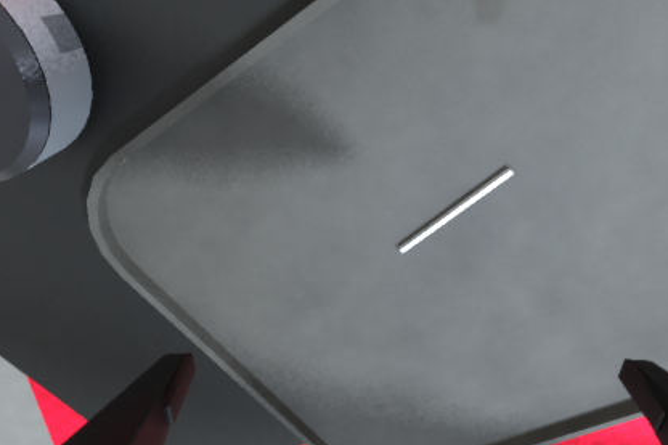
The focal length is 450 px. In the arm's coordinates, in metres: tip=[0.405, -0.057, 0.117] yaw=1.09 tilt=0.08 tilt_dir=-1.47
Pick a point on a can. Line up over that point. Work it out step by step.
Can: pixel (7, 68)
Going straight down, the gripper lands at: (399, 176)
Error right in the picture ≈ -0.135 m
Error up in the picture ≈ 0.047 m
Picture right, in the arm's axes = (cos(yaw), sin(yaw)) = (cos(1.09), sin(1.09)) = (0.462, 0.887)
Picture up, in the arm's axes = (-sin(yaw), cos(yaw)) = (-0.887, 0.462)
Move = error right * picture right + error up * picture up = -0.135 * (0.462, 0.887) + 0.047 * (-0.887, 0.462) = (-0.104, -0.098) m
Target = tip + move = (0.405, -0.057) + (-0.104, -0.098) = (0.301, -0.155) m
Length of the move = sqrt((-0.104)^2 + (-0.098)^2) = 0.143 m
Already lined up (within 0.02 m)? 0.143 >= 0.02, so no
